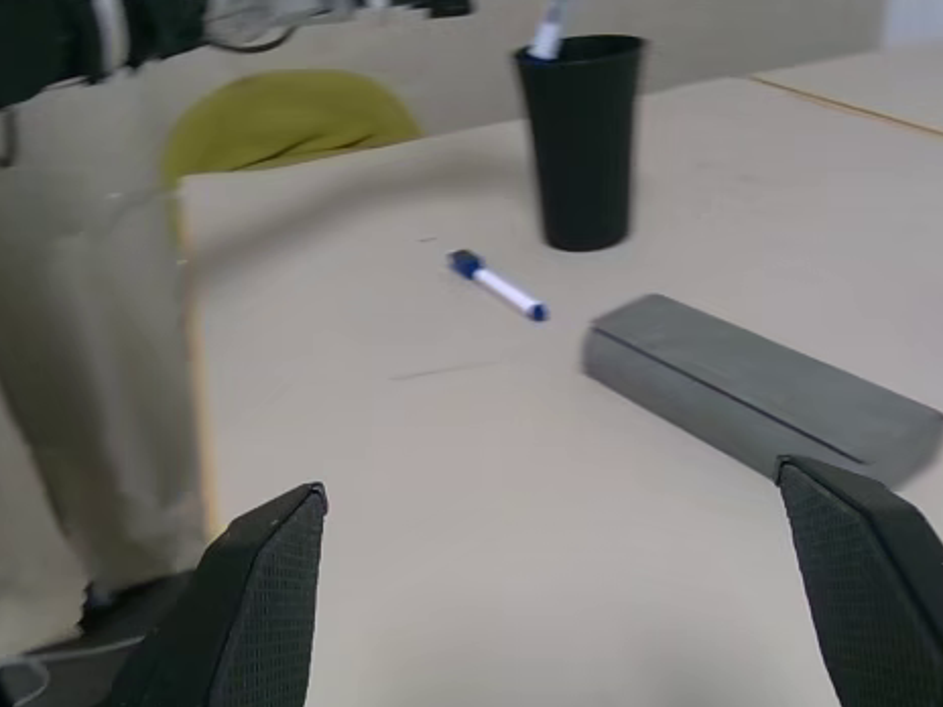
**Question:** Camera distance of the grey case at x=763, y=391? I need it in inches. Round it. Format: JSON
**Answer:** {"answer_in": 13}

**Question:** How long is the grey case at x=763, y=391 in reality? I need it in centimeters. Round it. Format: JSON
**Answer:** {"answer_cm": 16}

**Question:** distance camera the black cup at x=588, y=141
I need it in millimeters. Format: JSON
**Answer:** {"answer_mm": 482}

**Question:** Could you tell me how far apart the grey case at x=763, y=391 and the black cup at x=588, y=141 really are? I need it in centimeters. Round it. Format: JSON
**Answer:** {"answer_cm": 23}

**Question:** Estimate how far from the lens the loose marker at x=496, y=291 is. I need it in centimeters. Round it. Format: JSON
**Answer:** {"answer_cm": 49}

